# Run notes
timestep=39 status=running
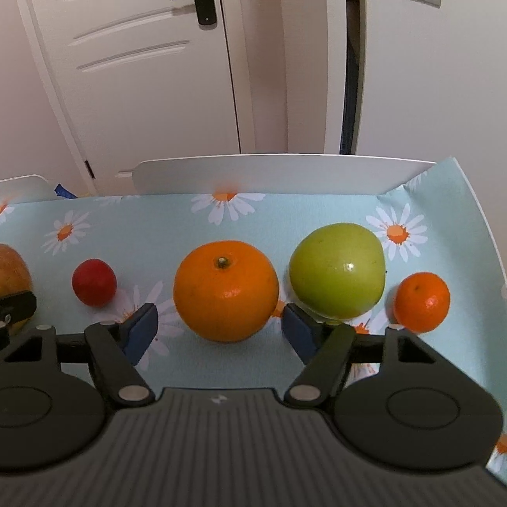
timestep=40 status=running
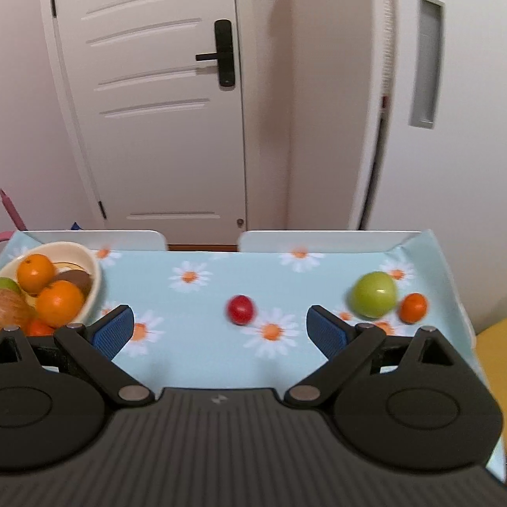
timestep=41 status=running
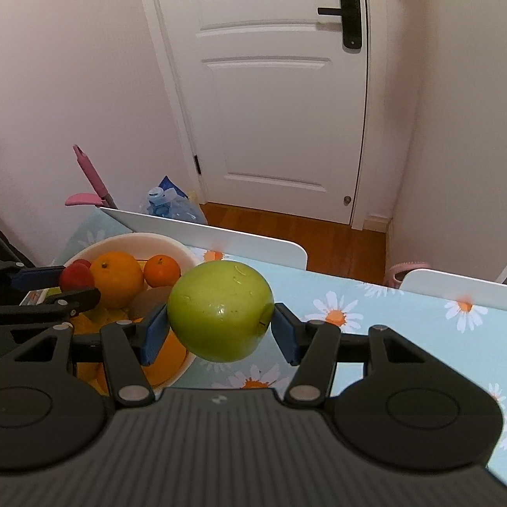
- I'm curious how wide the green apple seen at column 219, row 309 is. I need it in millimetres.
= 45
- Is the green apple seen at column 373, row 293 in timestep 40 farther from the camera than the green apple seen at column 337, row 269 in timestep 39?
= Yes
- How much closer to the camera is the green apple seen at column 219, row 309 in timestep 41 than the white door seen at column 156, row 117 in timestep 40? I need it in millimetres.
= 1050
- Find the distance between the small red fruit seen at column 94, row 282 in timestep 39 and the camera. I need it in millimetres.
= 180
